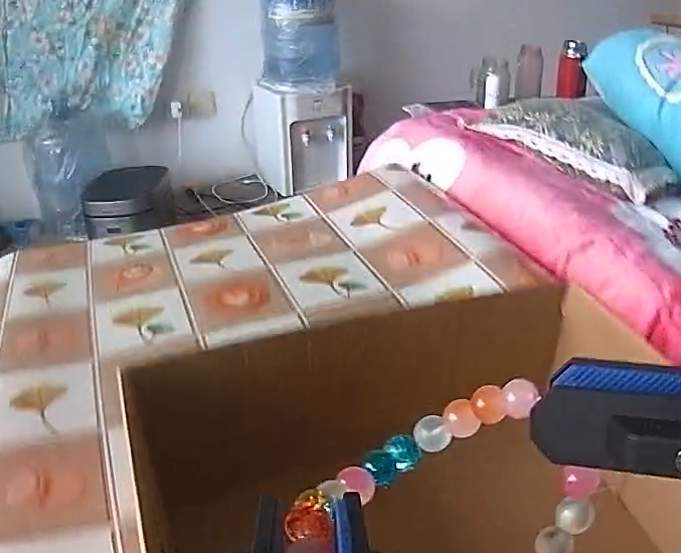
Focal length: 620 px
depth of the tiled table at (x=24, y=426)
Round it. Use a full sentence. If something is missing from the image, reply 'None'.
In camera coordinates, the tiled table at (x=24, y=426) has a depth of 0.4 m.
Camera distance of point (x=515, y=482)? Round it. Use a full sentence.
In this image, the depth of point (x=515, y=482) is roughly 0.4 m.
